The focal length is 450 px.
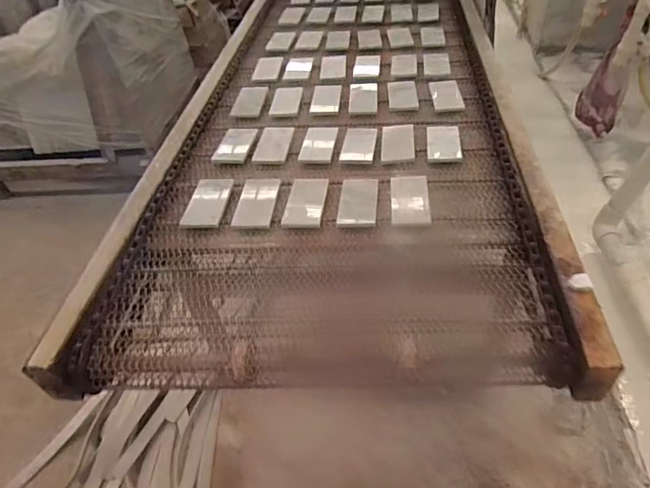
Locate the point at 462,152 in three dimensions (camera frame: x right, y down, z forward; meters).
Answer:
(0.315, -0.203, 1.012)

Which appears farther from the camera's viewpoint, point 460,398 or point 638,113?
point 638,113

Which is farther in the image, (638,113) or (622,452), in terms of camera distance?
(638,113)

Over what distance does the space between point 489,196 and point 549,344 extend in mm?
352

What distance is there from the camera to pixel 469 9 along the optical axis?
5.451ft

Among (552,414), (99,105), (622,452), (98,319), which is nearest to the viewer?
(98,319)

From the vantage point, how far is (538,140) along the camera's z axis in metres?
2.15

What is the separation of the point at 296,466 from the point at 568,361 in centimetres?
88.4

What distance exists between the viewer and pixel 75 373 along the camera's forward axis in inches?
28.26

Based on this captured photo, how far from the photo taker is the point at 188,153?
1.11 meters

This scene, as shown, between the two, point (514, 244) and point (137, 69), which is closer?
point (514, 244)

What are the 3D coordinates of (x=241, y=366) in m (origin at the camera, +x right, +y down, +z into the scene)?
(-0.126, 0.191, 0.696)

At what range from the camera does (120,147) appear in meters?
2.10

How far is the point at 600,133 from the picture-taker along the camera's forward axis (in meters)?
2.17

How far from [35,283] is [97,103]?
749 mm

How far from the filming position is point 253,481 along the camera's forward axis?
122.9 centimetres

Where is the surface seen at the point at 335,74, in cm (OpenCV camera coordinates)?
(3.9, -47.9, 134.9)

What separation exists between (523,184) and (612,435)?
76.9 centimetres

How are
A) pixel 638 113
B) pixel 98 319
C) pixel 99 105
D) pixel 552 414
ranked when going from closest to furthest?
pixel 98 319
pixel 552 414
pixel 99 105
pixel 638 113

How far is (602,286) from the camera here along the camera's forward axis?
1.60 metres

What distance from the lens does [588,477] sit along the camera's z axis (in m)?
1.05

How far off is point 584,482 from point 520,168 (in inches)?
32.46

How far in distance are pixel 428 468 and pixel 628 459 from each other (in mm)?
523
